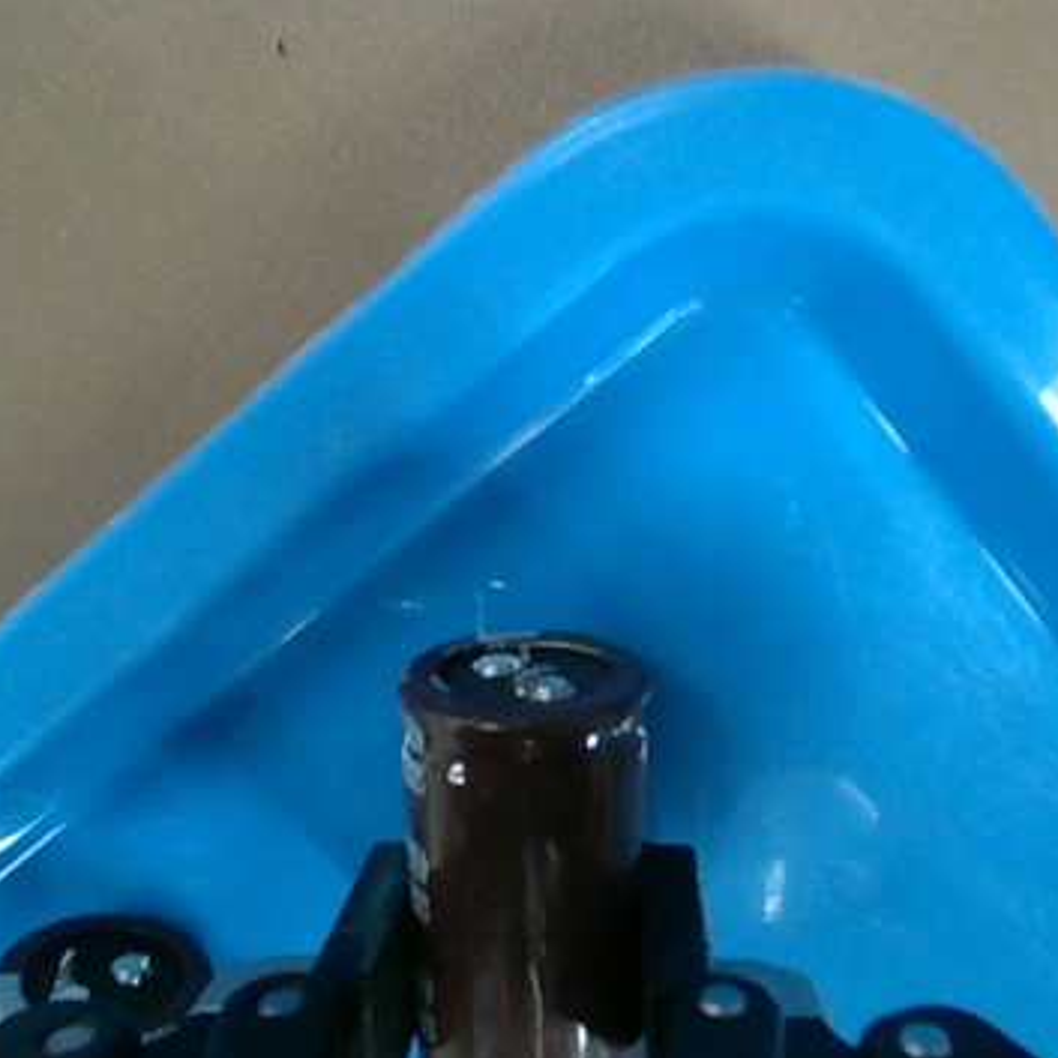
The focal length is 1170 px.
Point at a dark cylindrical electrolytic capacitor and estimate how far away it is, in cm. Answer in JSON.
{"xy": [523, 753], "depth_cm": 12.9}
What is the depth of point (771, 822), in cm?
16.3
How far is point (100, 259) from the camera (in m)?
0.15
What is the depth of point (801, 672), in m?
0.16
